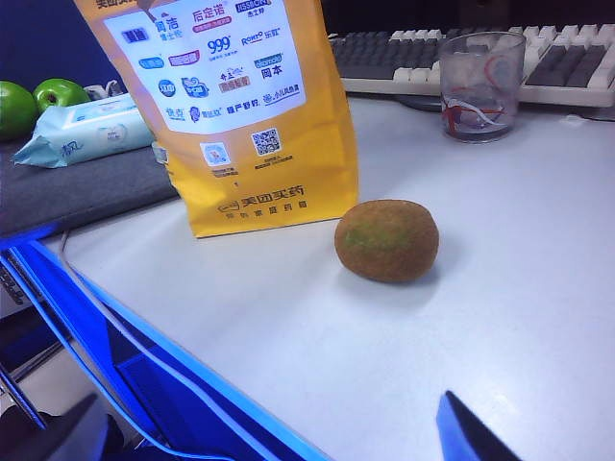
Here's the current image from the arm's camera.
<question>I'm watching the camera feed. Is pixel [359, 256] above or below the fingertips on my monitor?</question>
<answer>Pixel [359, 256] appears above the fingertips in the picture.</answer>
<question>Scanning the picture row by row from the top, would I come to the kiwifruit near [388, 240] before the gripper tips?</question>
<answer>Yes.</answer>
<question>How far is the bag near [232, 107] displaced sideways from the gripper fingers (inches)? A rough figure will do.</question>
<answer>2 in to the left, approximately.</answer>
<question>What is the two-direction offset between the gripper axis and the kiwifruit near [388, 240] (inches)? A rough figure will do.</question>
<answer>Shift 2 in to the right and 3 in down.</answer>
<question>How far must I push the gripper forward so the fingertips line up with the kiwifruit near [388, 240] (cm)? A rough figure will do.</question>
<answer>17 cm in the pointing direction.</answer>
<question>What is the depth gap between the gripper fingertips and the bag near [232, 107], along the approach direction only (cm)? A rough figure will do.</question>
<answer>About 24 cm, forward only.</answer>
